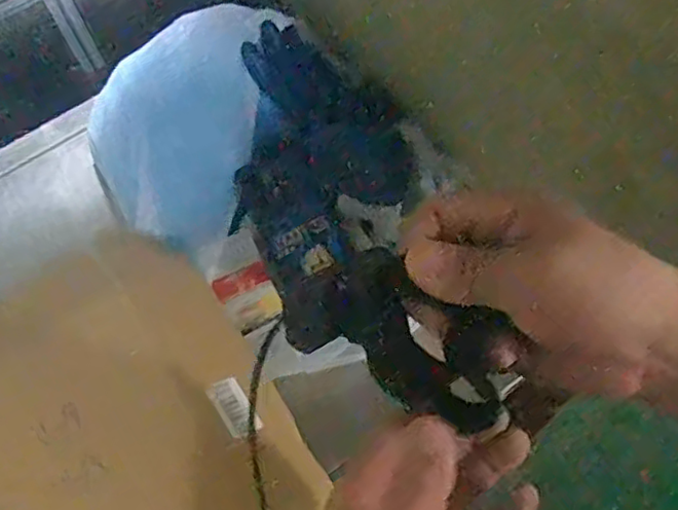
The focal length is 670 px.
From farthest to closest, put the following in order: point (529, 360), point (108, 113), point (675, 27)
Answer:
point (108, 113), point (675, 27), point (529, 360)

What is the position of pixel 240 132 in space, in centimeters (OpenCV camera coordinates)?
(-10.0, -12.5, 67.8)

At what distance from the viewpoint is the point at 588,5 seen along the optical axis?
1.834ft

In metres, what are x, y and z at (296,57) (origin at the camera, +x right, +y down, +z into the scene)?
(-0.045, -0.207, 0.696)

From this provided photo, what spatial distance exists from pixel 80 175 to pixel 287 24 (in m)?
0.28

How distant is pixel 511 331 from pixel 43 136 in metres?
0.62

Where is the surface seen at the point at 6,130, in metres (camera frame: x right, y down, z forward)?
(-0.411, -0.154, 0.823)

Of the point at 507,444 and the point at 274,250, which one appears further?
the point at 274,250

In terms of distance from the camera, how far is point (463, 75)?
68.5cm

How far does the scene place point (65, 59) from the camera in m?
0.82

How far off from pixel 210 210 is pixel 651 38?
0.42 metres

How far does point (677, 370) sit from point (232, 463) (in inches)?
13.34

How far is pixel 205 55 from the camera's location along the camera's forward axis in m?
0.67

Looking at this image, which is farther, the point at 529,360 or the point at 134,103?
the point at 134,103

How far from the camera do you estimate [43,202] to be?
2.371ft

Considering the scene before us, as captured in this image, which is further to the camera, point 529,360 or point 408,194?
point 408,194

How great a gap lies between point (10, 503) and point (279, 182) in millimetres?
366

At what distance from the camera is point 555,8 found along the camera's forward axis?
0.58 meters

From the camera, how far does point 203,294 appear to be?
2.024 feet

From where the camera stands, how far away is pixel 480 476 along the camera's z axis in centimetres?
33.5

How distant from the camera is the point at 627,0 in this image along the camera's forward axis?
0.53 meters

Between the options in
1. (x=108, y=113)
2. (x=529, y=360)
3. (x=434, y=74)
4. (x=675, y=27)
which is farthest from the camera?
(x=434, y=74)

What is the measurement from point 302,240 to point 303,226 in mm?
14
